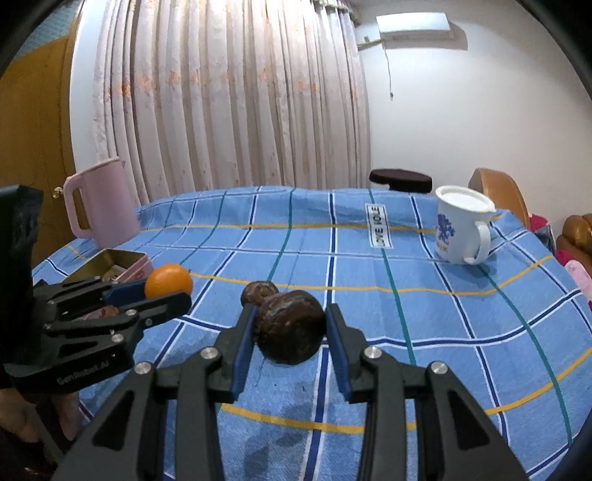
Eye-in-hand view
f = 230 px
1. Which of these is closer to the viewer: the point at (232, 321) or the point at (221, 407)?
the point at (221, 407)
2. Which of these is closer to the viewer: the point at (435, 256) or the point at (346, 295)?
the point at (346, 295)
3. Which of these is closer to the viewer: the point at (464, 142) or the point at (372, 333)?
the point at (372, 333)
4. Work out how far the point at (232, 321) is from the point at (346, 295). Give it in inches.
Straight line: 4.9 inches.
5. How far from the camera would you say the point at (169, 94) is (inches)?
33.6 inches or so.
6. Could you work out the distance between the point at (435, 256) and the point at (372, 333) (inches)?
roughly 7.6 inches
